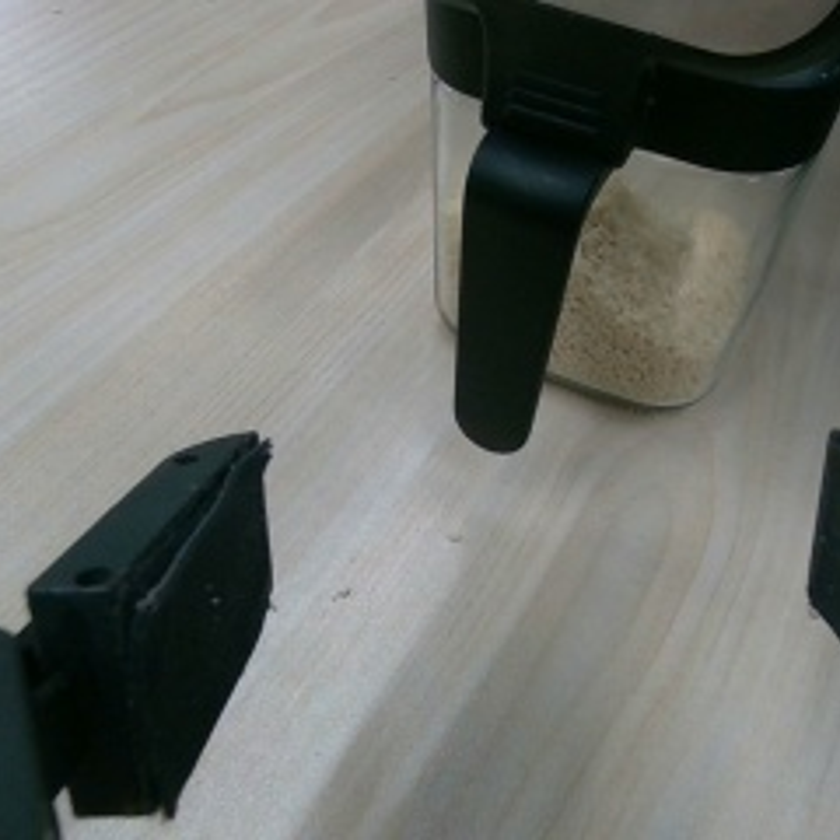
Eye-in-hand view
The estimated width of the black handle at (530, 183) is 0.7in.
